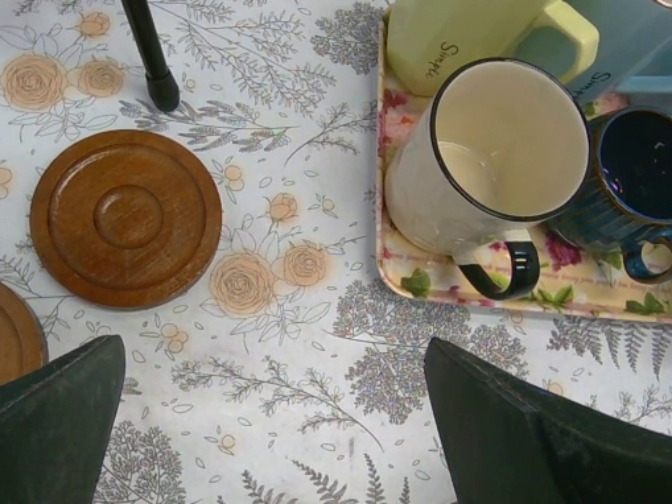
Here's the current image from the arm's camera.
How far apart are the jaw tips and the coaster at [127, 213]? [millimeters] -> around 193 millimeters
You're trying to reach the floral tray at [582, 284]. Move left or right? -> right
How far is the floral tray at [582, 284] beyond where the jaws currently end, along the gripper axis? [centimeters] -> around 14.5 centimeters
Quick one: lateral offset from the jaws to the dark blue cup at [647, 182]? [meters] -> 0.237 meters right
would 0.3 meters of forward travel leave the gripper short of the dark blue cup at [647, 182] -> no
